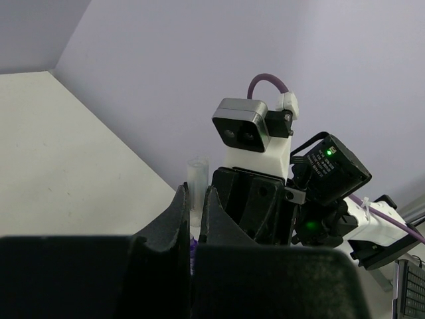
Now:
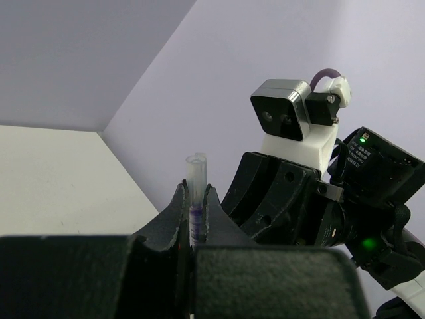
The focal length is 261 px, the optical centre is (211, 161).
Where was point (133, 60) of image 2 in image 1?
out of view
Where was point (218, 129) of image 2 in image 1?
[194, 66]
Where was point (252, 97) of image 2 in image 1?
moved
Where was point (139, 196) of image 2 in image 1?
[115, 142]
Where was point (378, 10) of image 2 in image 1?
out of view
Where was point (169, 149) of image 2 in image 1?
[139, 89]
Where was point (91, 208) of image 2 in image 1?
[73, 166]
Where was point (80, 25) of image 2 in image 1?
out of view
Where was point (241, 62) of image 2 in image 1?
out of view
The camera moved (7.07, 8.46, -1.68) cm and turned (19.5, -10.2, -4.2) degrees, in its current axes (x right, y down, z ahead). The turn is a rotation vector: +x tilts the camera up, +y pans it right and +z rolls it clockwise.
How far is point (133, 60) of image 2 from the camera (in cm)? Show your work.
Same point in image 1: out of view, so can't triangulate
Depth by eye ≈ 75.8 cm
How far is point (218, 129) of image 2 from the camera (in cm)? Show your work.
Same point in image 1: (194, 66)
Lens distortion: small
With the camera's turn undone = (194, 66) rotated by (-19.5, 10.2, 4.2) degrees = (244, 159)
Disparity in y = 159 - 129 = 30 px
Pixels from centre = 159 - 161 = -2 px
Depth = (focal length × move down - pixels from centre × move ahead) / disparity = (261 × 8.46 - (-2) × (-1.68)) / 30 = (2208.06 - 3.36) / 30 = 2204.7 / 30 = 73.5 cm
